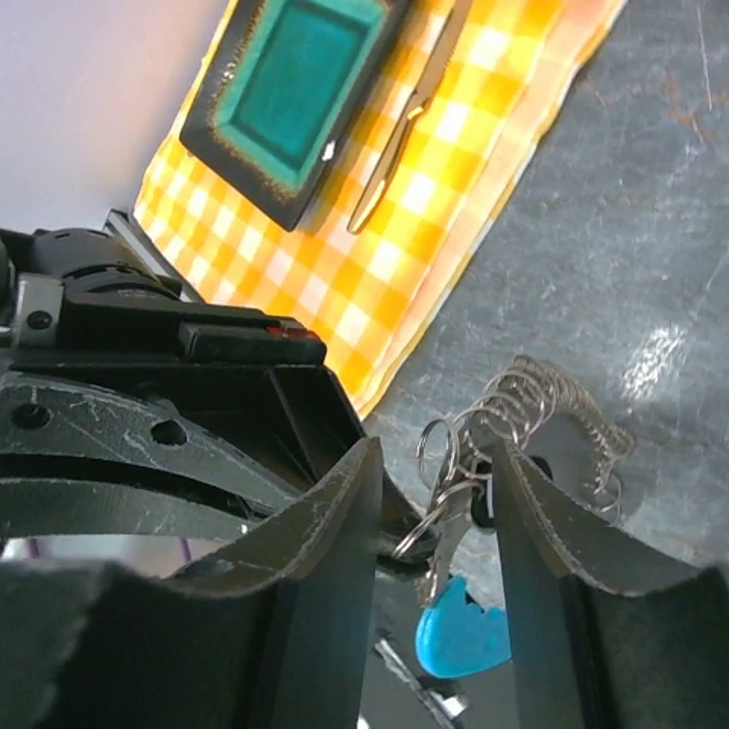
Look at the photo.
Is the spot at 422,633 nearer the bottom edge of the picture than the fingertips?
yes
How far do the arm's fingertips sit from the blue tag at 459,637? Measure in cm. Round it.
9
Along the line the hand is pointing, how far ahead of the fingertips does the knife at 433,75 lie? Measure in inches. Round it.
14
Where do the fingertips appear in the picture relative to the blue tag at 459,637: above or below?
above
